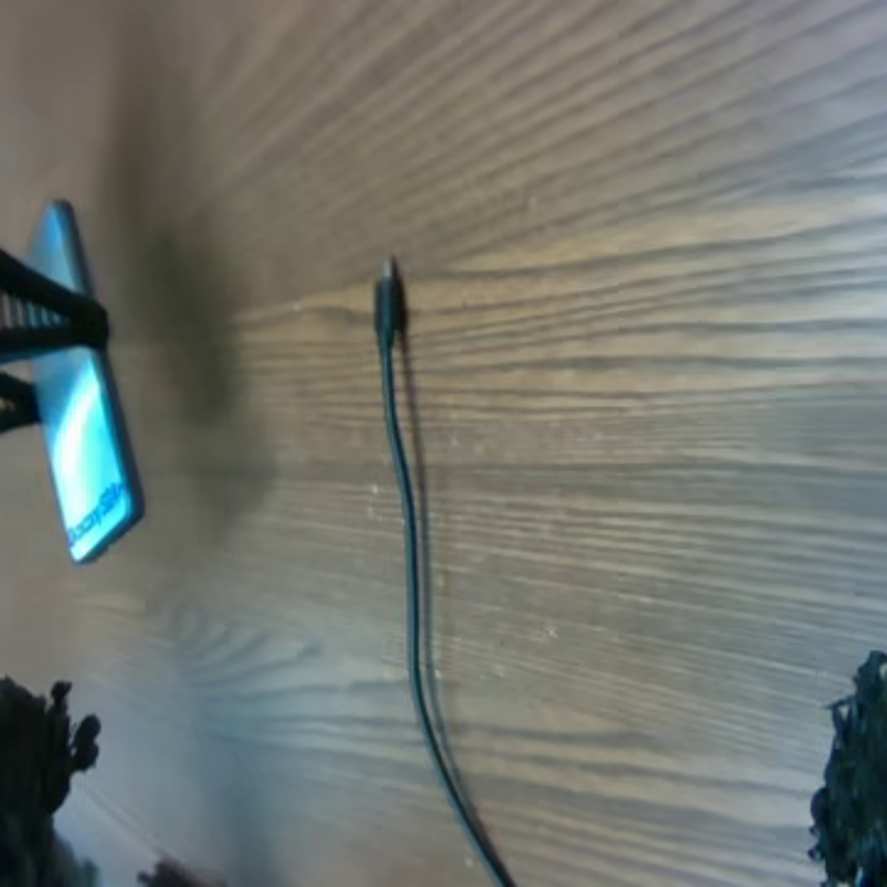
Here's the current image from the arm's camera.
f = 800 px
The gap from the gripper tips to the phone @ (97, 484) is around 11 in.
